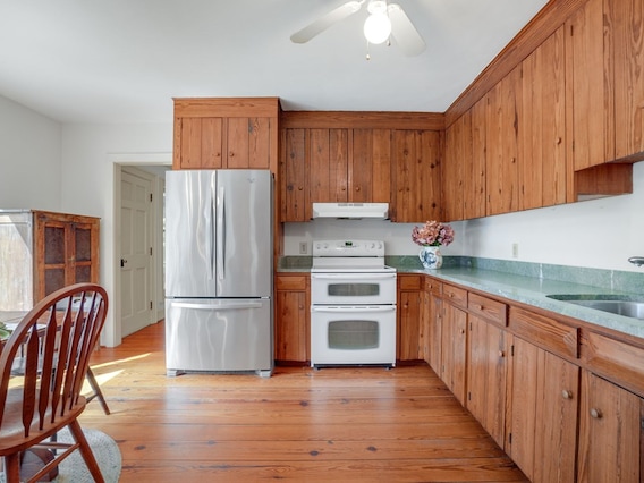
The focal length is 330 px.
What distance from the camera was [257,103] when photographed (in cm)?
293

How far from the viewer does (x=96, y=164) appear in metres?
3.55

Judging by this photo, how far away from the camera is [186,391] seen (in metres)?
2.50

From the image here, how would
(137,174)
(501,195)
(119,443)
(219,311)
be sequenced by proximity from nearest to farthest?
(119,443) → (501,195) → (219,311) → (137,174)

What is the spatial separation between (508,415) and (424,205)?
2.05 m

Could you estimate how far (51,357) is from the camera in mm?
1183

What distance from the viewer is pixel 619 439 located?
3.15ft

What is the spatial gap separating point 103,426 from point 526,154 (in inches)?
119

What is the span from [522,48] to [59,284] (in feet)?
13.2

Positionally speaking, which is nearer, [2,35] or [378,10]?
[378,10]

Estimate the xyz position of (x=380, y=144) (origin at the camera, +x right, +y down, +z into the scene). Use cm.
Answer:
(57, -94, 318)

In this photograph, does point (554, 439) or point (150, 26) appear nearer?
point (554, 439)

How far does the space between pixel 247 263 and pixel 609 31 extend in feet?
8.26

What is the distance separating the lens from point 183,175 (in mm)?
2743

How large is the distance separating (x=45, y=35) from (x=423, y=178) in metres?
3.01

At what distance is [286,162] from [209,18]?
4.72ft

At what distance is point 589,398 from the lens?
3.54ft

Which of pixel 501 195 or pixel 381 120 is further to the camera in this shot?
pixel 381 120

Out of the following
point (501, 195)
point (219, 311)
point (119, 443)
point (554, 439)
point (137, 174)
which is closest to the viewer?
point (554, 439)

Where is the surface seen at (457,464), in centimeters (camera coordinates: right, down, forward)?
(69, 114, 167)

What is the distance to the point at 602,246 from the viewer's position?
172cm

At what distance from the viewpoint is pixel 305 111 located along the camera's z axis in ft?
10.3

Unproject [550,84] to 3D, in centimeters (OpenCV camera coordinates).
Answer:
(121, -83, 173)
